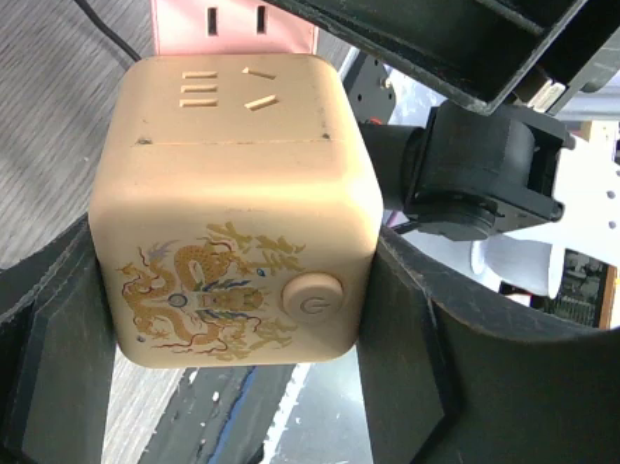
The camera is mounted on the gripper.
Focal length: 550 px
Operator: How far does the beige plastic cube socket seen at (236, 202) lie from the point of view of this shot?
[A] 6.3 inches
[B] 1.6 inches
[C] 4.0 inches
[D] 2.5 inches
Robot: [C]
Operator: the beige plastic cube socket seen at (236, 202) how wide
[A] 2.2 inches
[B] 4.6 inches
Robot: [A]
